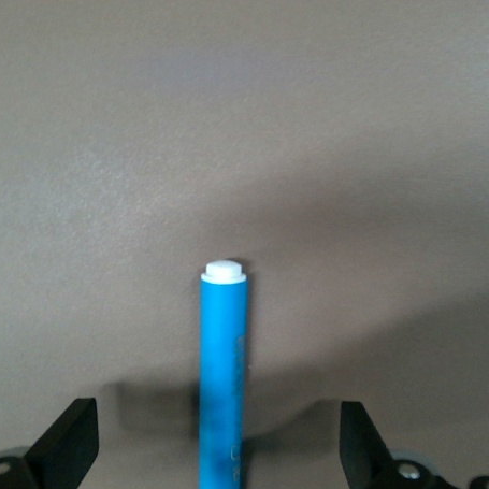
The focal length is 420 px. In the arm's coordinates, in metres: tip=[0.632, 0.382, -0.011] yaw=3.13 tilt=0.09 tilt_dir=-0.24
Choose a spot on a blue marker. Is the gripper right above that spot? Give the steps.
Blue marker: pixel (223, 282)
Spot straight below the gripper: (223, 411)
Offset right in the image ≈ 0.003 m
Offset up in the image ≈ 0.055 m
Image right, in the arm's axes = (cos(yaw), sin(yaw)) = (cos(3.13), sin(3.13)) = (-1.000, 0.012)
Image up, in the arm's axes = (-sin(yaw), cos(yaw)) = (-0.012, -1.000)
Move = offset right · image right + offset up · image up = 0.003 · (-1.000, 0.012) + 0.055 · (-0.012, -1.000) = (-0.004, -0.055) m
Target = tip + move = (0.632, 0.382) + (-0.004, -0.055) = (0.628, 0.327) m
Distance to move = √((-0.004)² + (-0.055)²) = 0.055 m
Lined up (within 0.02 m)? 0.055 ≥ 0.02, so no
